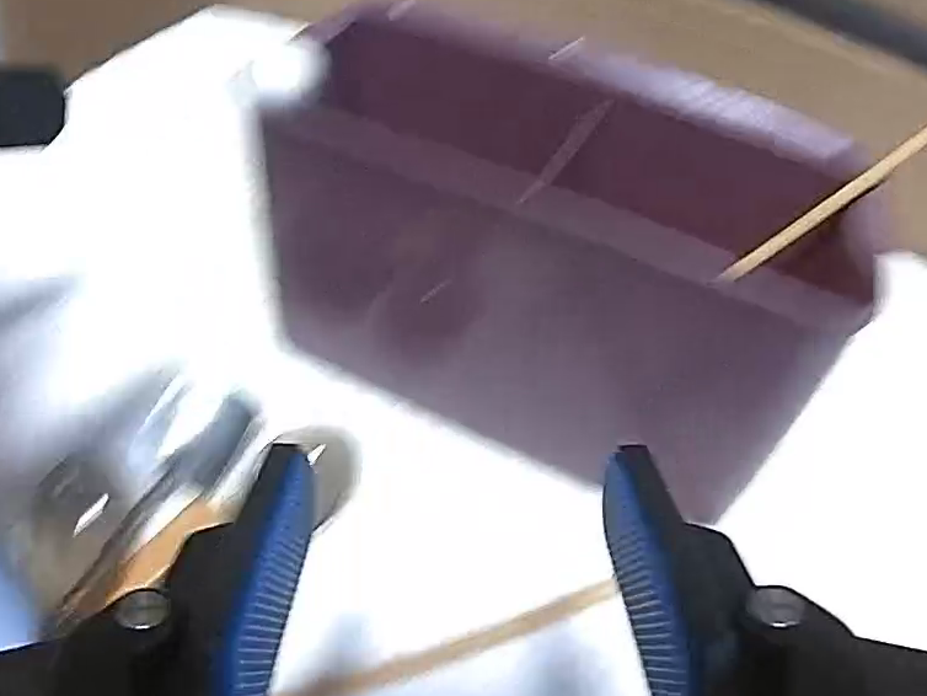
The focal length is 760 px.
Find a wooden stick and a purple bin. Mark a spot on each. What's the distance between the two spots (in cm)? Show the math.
Wooden stick: at (818, 215), depth ~ 20.1 cm
Purple bin: at (504, 226), depth ~ 18.8 cm
Offset across the image ~ 9.3 cm
Depth offset = 20.1 - 18.8 = 1.3 cm
Straight-line distance = sqrt(offset across the image**2 + depth offset**2) = sqrt(9.3**2 + 1.3**2) = 9.4 cm
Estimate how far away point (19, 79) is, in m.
0.143
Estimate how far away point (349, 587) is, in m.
0.204
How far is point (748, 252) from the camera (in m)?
0.236
